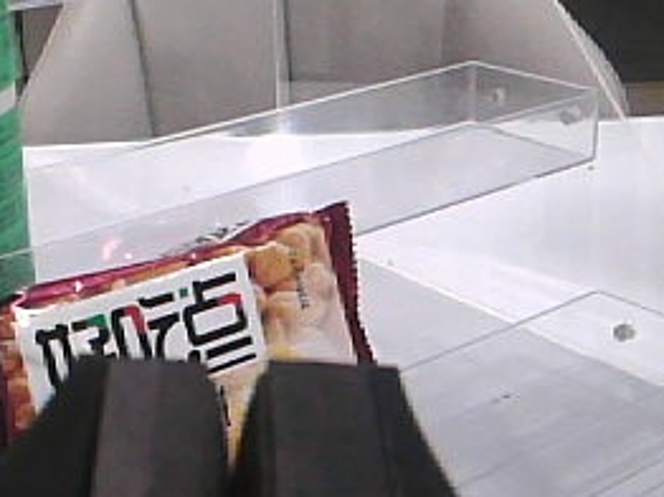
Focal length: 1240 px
Looking at this photo, what's the depth of point column 242, row 287?
Looks like 15.4 in.
Looking at this photo, what's the depth of point column 183, row 386?
Looks like 4.4 in.
Looking at this photo, what's the depth of point column 1, row 178?
Looks like 14.9 in.
Looking at this photo, what's the depth of point column 95, row 414?
Looks like 4.0 in.
